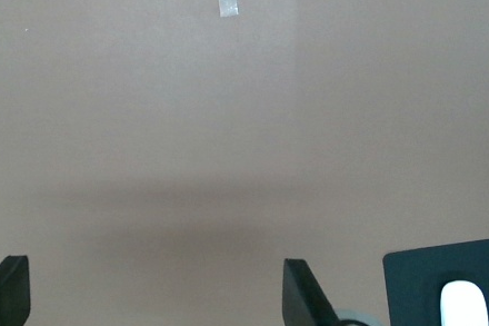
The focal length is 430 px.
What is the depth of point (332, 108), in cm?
58.9
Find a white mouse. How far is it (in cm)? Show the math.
Position in the image: (463, 308)
Edges: (441, 316), (487, 316)
Size in the image = 487 − 441 = 46 px
Physical size ≈ 6.0 cm
Depth = focal length × physical size / size in the image = 430 × 6.0 / 46 = 56.1 cm
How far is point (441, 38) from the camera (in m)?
0.581
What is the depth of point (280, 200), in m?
0.596
